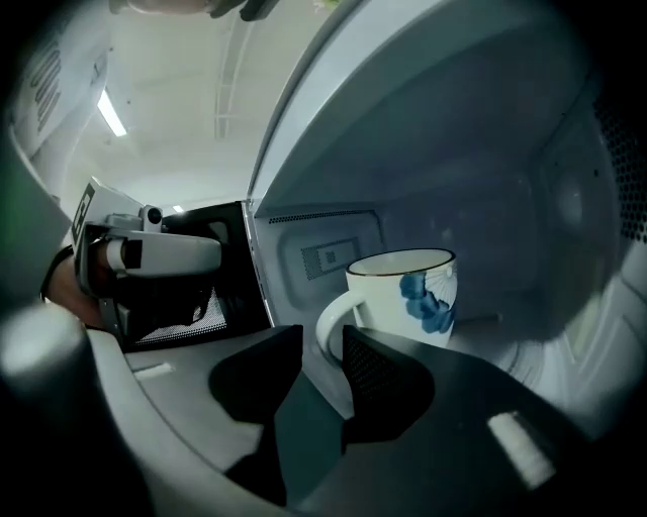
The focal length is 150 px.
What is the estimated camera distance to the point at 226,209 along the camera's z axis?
185 millimetres

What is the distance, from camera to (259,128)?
2.60 m

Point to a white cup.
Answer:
[404,298]

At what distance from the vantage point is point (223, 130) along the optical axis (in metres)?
2.24

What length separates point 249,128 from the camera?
2.48 meters

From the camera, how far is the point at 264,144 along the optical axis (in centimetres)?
10.1

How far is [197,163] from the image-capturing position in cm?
219.7

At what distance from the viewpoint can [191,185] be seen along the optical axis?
221.9 cm
